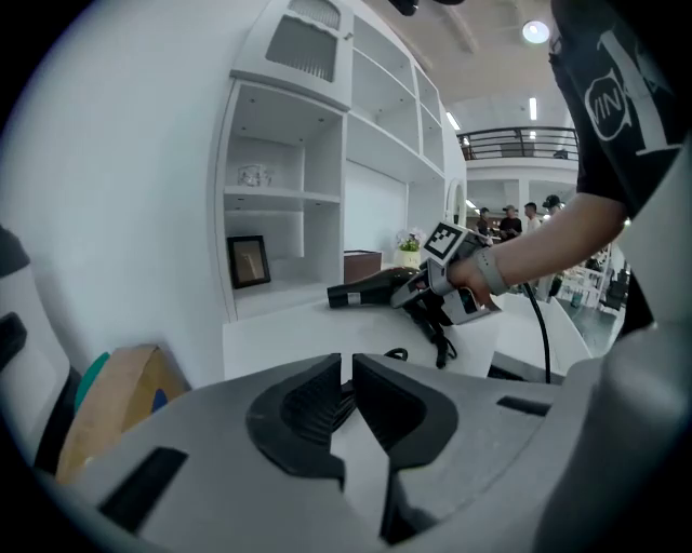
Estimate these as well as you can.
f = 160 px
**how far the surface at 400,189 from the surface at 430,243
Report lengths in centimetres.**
Estimated: 84.8 centimetres.

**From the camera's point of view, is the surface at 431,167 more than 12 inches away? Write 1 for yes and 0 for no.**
1

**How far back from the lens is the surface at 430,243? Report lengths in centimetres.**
It's about 23.7 centimetres away.

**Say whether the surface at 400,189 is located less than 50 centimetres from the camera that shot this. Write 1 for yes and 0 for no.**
0

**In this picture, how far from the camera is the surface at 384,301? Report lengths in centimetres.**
I'd estimate 36.8 centimetres.

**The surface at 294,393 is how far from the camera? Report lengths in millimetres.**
About 63 millimetres.

